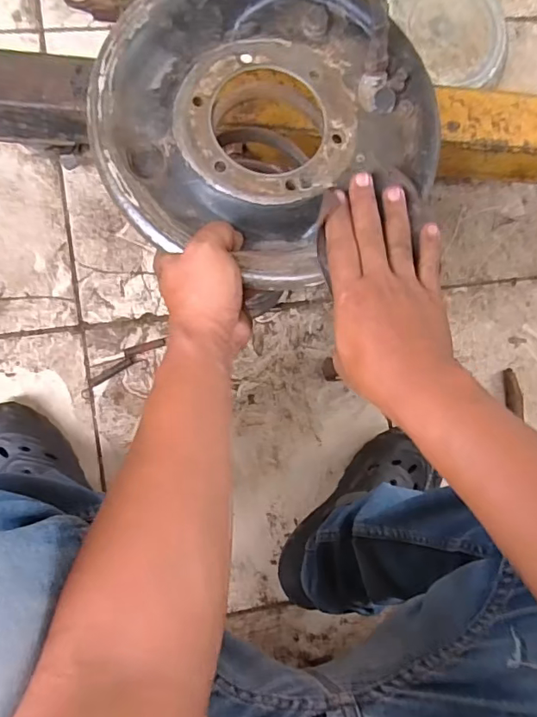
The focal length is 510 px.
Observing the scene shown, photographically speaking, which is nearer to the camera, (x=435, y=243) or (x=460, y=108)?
(x=435, y=243)

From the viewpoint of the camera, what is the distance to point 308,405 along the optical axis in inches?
27.94

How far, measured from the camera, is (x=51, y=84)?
0.527 metres

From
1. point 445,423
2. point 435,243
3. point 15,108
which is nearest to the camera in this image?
point 445,423

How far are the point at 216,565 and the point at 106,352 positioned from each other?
45.6cm

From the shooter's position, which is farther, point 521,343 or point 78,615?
point 521,343

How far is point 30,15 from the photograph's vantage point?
704 millimetres

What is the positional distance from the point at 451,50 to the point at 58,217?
534mm

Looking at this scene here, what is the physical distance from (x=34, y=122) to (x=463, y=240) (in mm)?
591

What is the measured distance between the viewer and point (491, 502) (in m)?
0.292

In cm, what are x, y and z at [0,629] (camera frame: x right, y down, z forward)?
(-11.6, 11.7, 20.7)

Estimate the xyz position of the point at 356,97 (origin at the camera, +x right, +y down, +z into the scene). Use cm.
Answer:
(7.0, -20.9, 44.0)

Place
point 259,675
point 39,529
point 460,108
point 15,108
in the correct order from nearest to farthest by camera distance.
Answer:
point 39,529, point 259,675, point 15,108, point 460,108

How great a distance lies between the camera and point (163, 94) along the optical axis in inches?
16.81

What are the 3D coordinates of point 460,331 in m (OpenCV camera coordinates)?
(0.280, -0.036, 0.773)

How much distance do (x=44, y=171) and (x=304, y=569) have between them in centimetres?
60.8

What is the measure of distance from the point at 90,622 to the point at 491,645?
0.263m

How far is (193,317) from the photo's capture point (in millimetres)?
352

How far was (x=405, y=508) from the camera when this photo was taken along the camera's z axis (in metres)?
0.508

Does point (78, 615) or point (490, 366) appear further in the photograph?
point (490, 366)

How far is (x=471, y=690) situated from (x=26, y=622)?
0.278m

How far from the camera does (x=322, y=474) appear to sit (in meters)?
0.705

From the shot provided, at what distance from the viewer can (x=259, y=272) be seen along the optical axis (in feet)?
1.266
